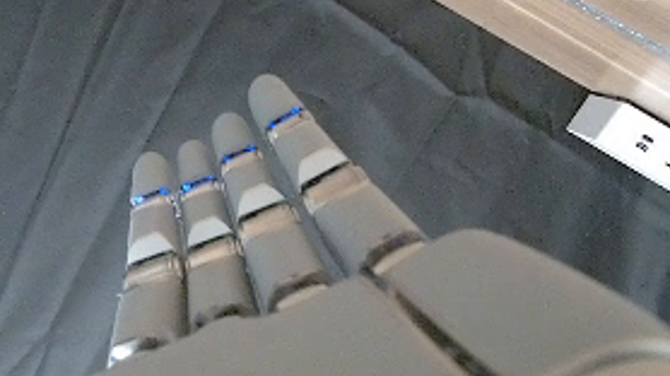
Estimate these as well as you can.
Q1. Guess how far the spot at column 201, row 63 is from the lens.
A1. 0.653 m

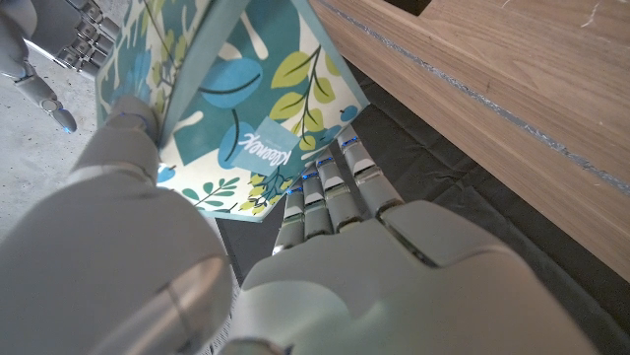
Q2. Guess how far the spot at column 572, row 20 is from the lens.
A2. 0.164 m

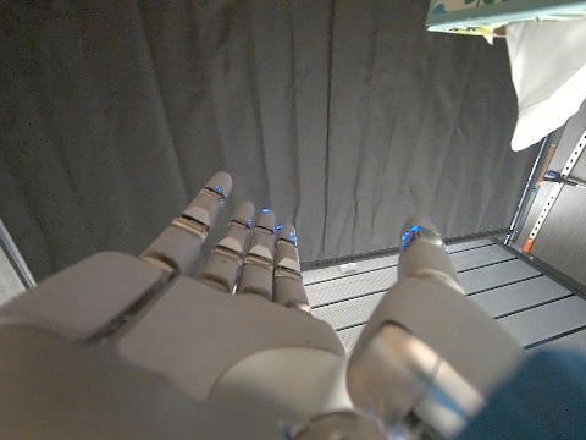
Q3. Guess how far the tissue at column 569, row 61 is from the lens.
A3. 0.125 m

